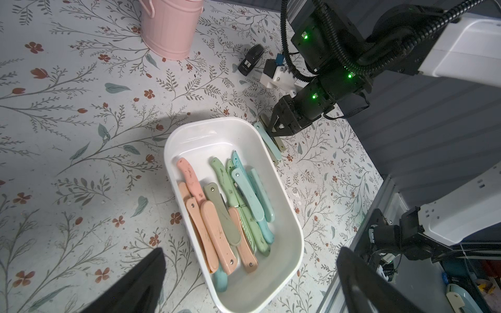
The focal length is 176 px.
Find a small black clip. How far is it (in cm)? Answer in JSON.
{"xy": [251, 59], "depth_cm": 42.4}
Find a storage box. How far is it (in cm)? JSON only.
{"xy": [206, 123], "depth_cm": 27.4}
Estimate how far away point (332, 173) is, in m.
0.492
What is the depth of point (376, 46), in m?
0.223
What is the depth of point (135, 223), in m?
0.232
